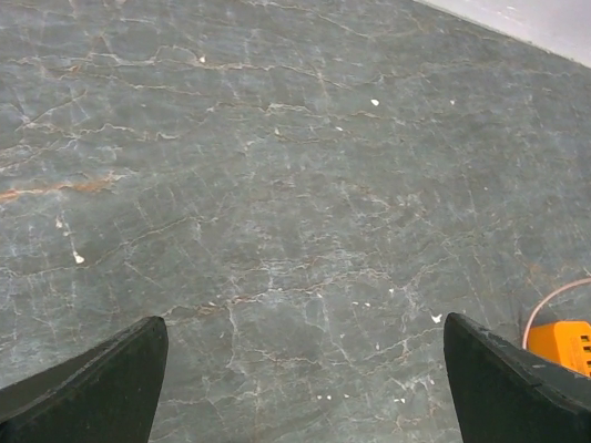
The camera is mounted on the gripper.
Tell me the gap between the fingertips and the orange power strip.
About 33.1 cm

